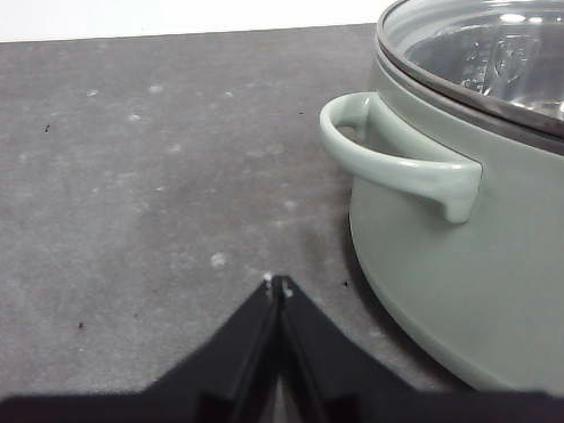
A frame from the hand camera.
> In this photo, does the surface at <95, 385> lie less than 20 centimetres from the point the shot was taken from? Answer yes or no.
no
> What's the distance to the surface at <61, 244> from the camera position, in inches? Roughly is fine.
Approximately 13 inches.
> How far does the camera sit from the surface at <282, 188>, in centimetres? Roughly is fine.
Its depth is about 39 centimetres.
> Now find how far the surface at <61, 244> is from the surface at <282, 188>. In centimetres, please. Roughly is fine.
Looks like 16 centimetres.
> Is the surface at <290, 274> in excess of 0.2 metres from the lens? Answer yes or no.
yes
